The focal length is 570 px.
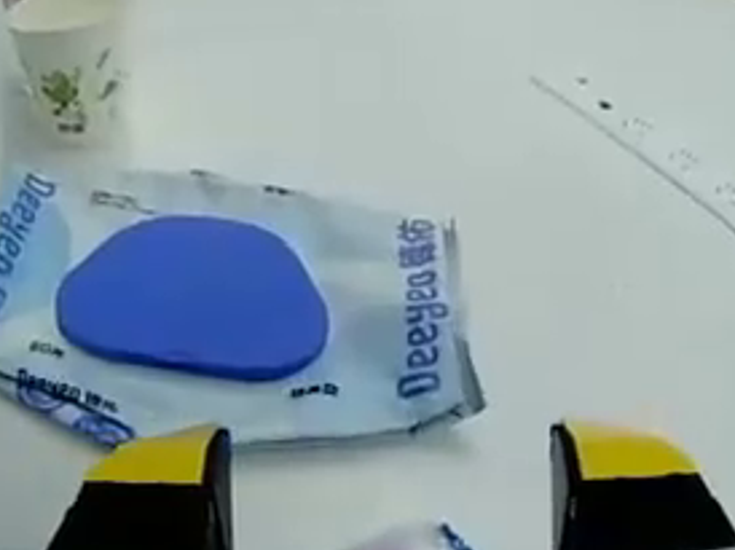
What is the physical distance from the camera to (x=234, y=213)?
24.9 cm

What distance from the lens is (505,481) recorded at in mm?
189

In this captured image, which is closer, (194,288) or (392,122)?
(194,288)

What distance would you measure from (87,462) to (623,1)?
27.07 inches

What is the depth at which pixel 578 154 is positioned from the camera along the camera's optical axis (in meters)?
0.331

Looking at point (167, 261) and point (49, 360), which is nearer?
point (49, 360)

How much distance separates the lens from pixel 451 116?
348 mm

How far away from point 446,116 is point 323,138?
0.272 feet

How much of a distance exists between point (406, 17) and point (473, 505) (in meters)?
0.407

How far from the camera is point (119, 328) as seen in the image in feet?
0.674

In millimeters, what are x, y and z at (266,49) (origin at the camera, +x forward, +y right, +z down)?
(390, -76, -164)

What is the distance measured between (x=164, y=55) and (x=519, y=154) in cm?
26.2

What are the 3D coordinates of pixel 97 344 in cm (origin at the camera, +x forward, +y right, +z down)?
(20.0, -10.3, 2.9)

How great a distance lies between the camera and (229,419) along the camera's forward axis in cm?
19.1

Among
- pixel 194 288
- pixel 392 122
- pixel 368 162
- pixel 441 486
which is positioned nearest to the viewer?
pixel 441 486

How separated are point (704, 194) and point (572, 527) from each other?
12.33 inches

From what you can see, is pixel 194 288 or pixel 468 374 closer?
pixel 468 374

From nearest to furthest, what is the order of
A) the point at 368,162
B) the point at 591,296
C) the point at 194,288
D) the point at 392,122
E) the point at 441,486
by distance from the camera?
the point at 441,486 → the point at 194,288 → the point at 591,296 → the point at 368,162 → the point at 392,122

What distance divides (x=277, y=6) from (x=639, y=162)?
0.326 m

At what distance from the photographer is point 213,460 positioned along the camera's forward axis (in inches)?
3.81

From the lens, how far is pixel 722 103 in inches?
16.17

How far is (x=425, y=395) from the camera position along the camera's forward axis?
0.195 m

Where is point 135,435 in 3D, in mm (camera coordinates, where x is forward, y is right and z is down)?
(184, -82, 59)
